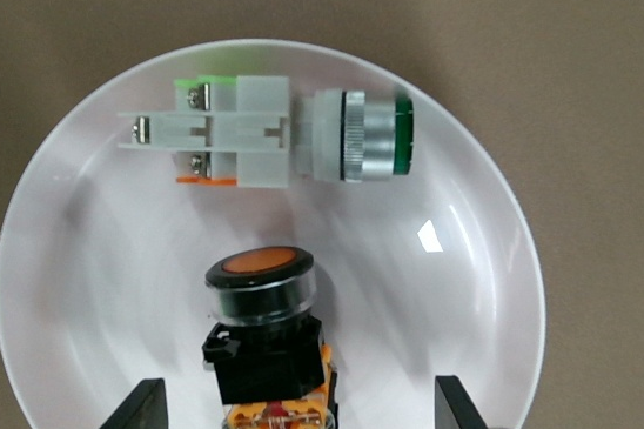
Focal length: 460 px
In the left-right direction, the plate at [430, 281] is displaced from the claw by 0.046 metres to the right.
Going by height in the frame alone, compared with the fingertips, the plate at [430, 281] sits higher.
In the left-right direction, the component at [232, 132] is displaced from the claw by 0.016 metres to the left.
